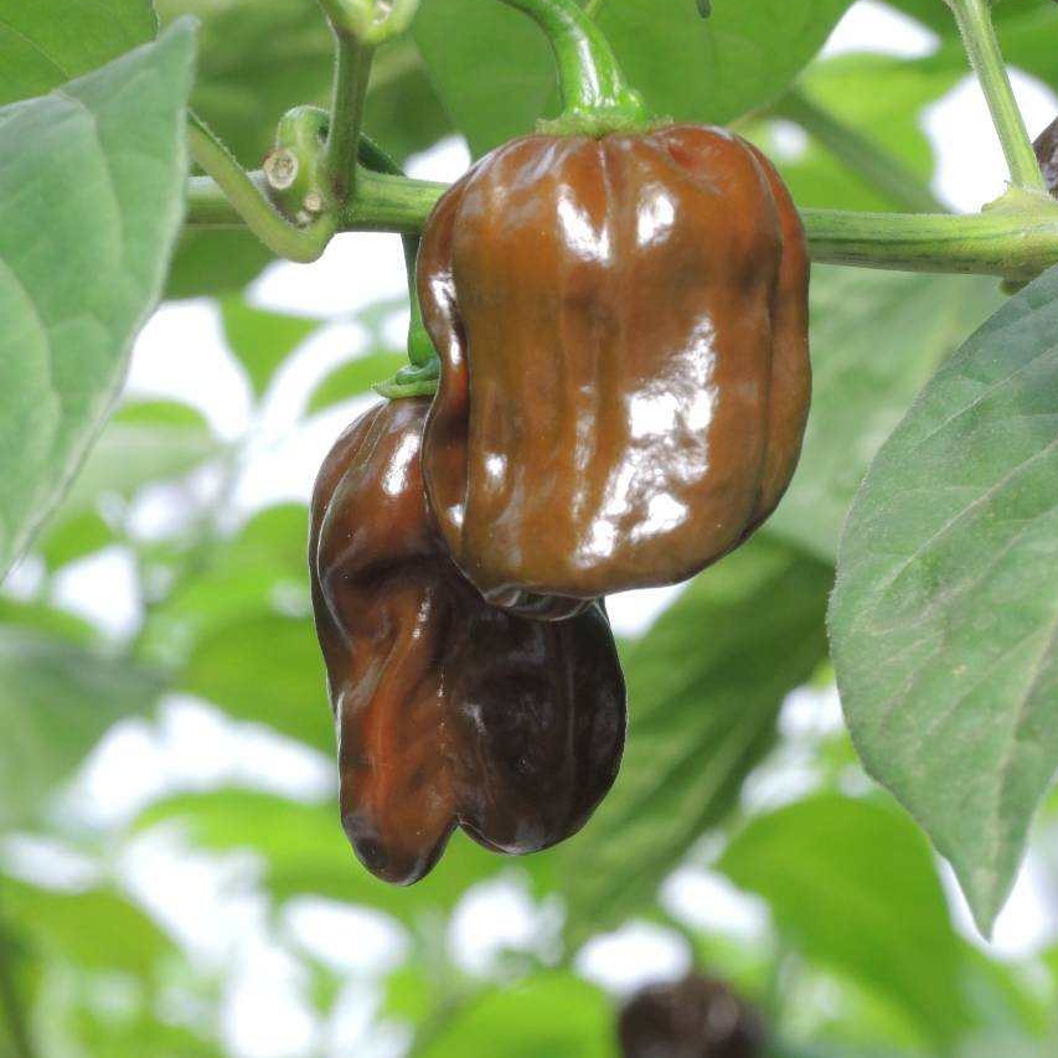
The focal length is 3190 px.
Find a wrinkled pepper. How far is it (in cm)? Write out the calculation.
Position in the image: (613, 359)
Endpoints: (556, 610), (661, 130)
Size in pixels = sqrt((661 - 556)^2 + (610 - 130)^2) = 491 px
Actual size: about 4.7 cm
Depth = focal length * actual size / size in pixels = 3190 * 4.7 / 491 = 30.5 cm
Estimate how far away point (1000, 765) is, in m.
0.260
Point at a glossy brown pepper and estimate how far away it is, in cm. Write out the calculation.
Position in the image: (443, 676)
Endpoints: (344, 438), (525, 847)
Size in pixels = sqrt((525 - 344)^2 + (847 - 438)^2) = 447 px
Actual size: about 4.8 cm
Depth = focal length * actual size / size in pixels = 3190 * 4.8 / 447 = 34.3 cm
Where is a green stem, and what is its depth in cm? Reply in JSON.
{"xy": [831, 233], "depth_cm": 31.0}
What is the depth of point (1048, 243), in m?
0.311
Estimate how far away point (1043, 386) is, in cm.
29.5
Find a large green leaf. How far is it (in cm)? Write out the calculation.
Position in the image: (635, 25)
Endpoints: (417, 37), (849, 6)
Size in pixels = sqrt((849 - 417)^2 + (37 - 6)^2) = 433 px
Actual size: about 5.5 cm
Depth = focal length * actual size / size in pixels = 3190 * 5.5 / 433 = 40.5 cm
